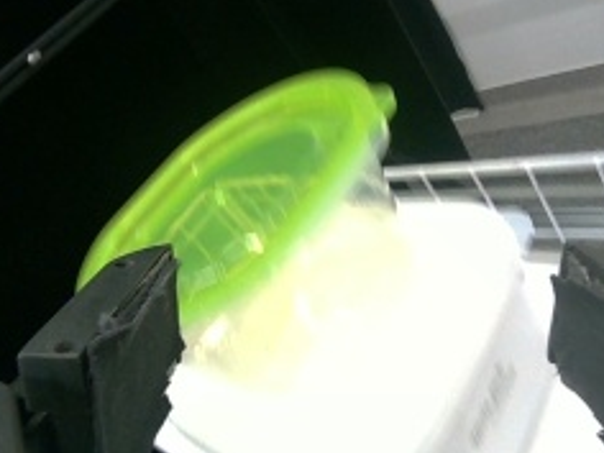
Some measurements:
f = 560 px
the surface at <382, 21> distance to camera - 142.1 centimetres.
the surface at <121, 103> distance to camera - 126.4 centimetres.
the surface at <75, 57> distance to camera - 119.7 centimetres.
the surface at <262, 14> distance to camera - 152.7 centimetres.
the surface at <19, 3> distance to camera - 113.9 centimetres.
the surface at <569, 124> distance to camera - 164.3 centimetres.
